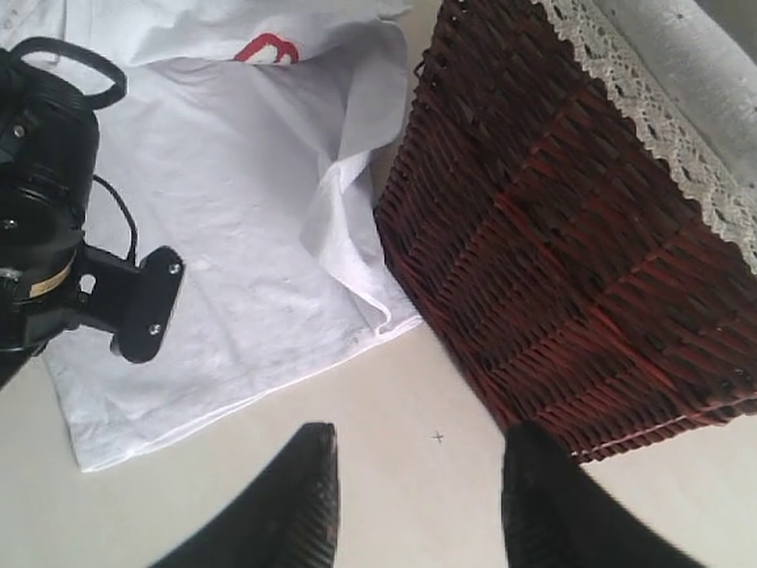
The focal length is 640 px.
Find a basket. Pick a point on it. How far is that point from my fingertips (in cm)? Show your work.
Where the fingertips would meet: at (426, 470), depth ≈ 12.0 cm
Basket: at (584, 298), depth ≈ 38.7 cm
Ahead = object depth - fingertip depth = 38.7 - 12.0 = 26.7 cm
Right of the fingertips ≈ 9.8 cm
Down from the fingertips ≈ -2.8 cm
Total distance = √(ahead² + right² + down²) = √(26.7² + 9.8² + (-2.8)²) = 28.6 cm
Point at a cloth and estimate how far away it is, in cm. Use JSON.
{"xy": [234, 160], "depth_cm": 59.0}
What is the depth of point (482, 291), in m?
0.476
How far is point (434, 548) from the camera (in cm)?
49.9
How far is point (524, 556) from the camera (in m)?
0.103
